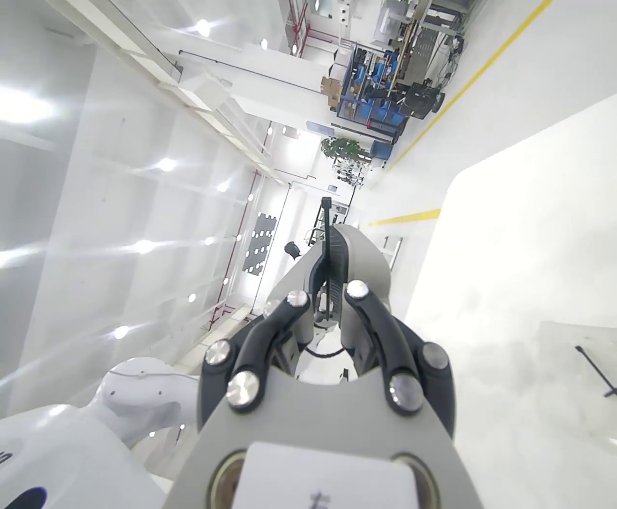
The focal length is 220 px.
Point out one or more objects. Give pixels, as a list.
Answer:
- black zip tie [328,216]

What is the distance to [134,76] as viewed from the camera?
385.3 centimetres

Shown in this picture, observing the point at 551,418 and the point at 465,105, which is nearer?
the point at 551,418

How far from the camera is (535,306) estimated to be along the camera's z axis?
10.98 inches

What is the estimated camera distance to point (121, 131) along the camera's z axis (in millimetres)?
3851

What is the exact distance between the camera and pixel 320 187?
7087 mm

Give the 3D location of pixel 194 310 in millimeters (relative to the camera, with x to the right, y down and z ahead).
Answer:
(-3919, 2123, 6326)

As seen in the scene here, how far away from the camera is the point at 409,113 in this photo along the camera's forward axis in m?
3.46

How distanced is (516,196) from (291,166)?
23.993ft

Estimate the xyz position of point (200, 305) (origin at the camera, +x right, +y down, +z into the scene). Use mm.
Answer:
(-3847, 2033, 6490)

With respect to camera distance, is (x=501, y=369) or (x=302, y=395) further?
(x=501, y=369)

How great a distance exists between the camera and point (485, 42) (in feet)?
7.32

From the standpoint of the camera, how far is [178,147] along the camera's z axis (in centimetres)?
483.2

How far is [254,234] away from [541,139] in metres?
7.47

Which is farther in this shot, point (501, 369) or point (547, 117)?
point (547, 117)

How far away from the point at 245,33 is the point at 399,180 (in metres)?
5.19

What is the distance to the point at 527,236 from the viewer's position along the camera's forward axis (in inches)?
12.85

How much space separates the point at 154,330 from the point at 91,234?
273.3cm
